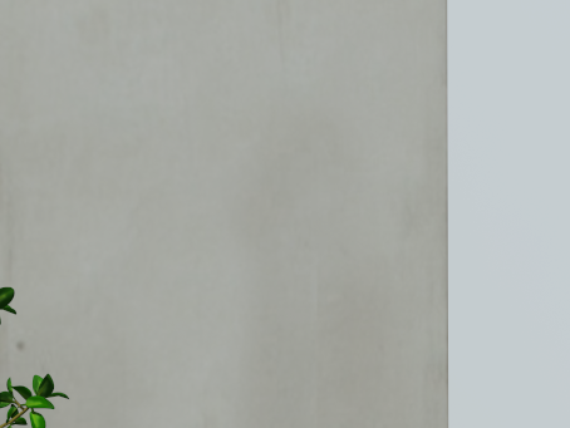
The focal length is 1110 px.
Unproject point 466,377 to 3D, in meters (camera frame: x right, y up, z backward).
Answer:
(0.27, -0.24, -1.66)

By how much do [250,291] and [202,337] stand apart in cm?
8

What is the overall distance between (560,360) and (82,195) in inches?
33.8

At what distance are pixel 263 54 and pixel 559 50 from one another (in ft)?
1.94

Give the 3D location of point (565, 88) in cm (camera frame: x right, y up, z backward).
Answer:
(45, 20, -175)

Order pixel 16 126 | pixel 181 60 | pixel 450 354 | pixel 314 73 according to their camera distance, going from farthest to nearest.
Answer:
pixel 450 354 → pixel 314 73 → pixel 181 60 → pixel 16 126

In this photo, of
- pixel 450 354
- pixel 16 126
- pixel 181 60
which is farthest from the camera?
pixel 450 354

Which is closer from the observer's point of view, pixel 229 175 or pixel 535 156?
pixel 229 175

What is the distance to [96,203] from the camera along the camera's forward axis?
4.22 ft

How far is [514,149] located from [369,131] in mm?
339

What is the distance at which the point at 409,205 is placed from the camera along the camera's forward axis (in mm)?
1497

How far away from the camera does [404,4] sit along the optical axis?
149 cm

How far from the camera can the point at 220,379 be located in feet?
4.47

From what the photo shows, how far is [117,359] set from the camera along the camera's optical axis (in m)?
1.30

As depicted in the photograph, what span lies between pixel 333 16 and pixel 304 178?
22cm

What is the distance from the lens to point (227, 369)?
1.37 meters

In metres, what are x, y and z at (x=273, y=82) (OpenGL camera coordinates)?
(-0.01, 0.17, -1.39)

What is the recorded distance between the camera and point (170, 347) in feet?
4.37

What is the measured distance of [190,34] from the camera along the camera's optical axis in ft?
4.40

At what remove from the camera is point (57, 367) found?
127cm

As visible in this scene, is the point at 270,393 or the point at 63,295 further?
the point at 270,393

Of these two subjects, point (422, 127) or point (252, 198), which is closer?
point (252, 198)

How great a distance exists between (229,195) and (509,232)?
1.75 feet
